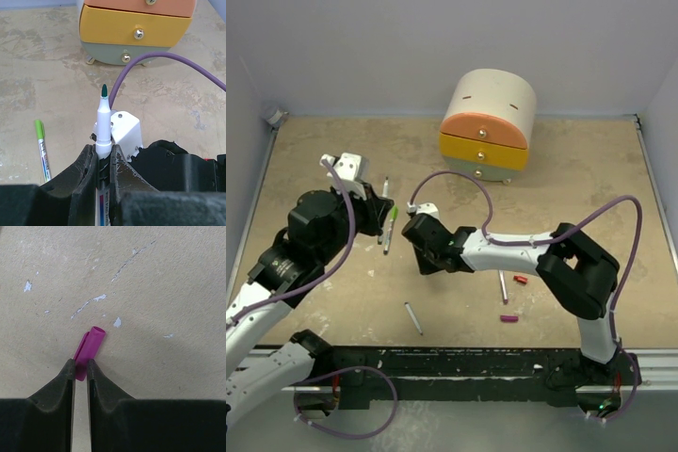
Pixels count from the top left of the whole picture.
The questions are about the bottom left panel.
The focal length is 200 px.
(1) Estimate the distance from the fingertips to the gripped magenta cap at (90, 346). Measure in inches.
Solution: 0.6 inches.
